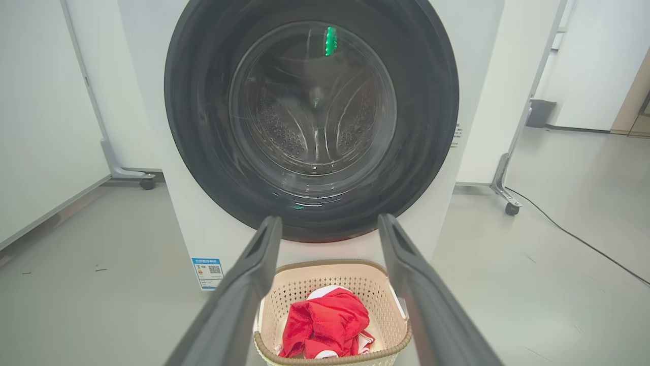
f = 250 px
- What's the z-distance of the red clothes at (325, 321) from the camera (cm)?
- around 45.5 centimetres
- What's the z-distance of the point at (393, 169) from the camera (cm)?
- around 44.9 centimetres
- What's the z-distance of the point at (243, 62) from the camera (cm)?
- around 40.6 centimetres
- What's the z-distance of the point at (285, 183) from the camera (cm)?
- around 49.3 centimetres
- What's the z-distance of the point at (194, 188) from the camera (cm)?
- around 48.8 centimetres
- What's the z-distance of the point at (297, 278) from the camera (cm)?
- around 54.7 centimetres
